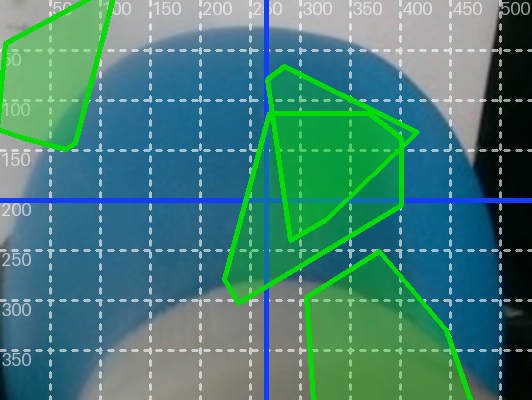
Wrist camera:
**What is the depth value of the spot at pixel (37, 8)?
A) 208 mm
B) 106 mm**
A

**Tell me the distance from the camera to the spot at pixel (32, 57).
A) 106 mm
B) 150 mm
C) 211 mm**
C

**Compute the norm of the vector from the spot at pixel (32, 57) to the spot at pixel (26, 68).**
5 mm

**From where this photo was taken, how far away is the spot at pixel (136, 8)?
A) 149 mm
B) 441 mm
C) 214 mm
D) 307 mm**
C

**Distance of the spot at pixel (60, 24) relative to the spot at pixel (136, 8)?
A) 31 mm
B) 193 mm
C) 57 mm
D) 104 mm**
A

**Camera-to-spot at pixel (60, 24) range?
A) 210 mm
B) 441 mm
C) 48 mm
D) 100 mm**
A

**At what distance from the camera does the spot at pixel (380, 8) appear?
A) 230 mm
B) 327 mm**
A

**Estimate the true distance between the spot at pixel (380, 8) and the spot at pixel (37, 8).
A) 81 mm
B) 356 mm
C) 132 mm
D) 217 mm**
C

